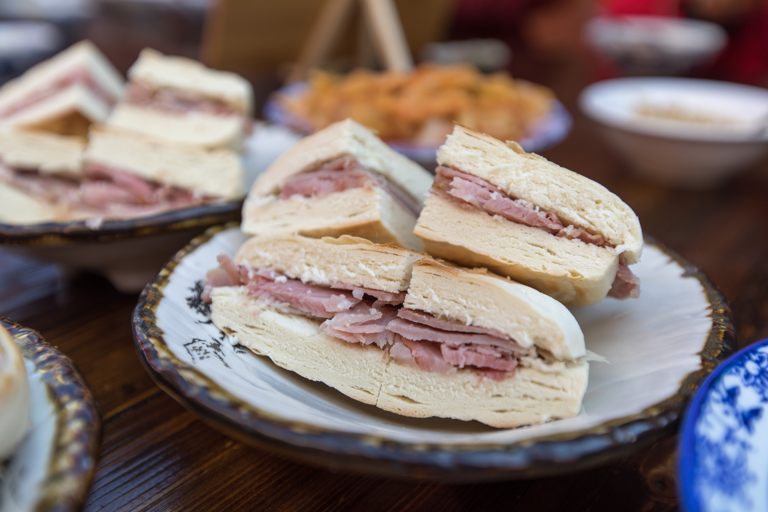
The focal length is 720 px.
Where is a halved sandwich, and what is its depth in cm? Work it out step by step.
Position in the image: (403, 329)
Opposite edges: (210, 277), (584, 378)
Size in the image = √((584 - 210)² + (378 - 277)²) = 387 px
Physical size ≈ 13.1 cm
Distance = focal length · physical size / size in the image = 720 · 13.1 / 387 = 24.4 cm
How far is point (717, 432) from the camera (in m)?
0.188
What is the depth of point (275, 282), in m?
0.269
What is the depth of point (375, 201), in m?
0.266
